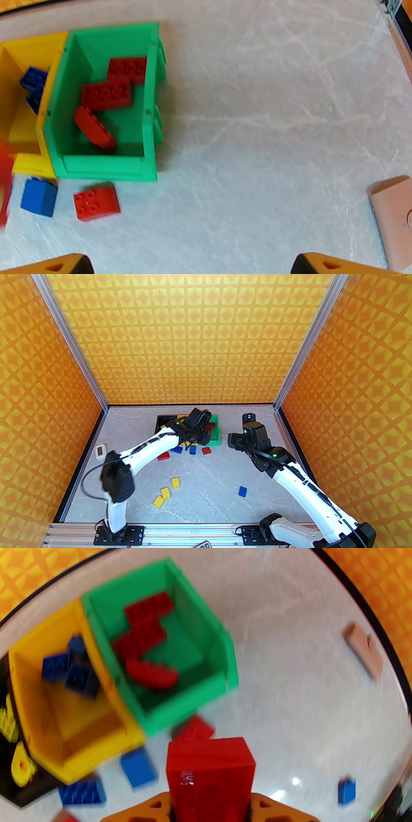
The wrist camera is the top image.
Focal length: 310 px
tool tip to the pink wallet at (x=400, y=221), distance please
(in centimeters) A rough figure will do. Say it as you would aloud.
thirty-two centimetres
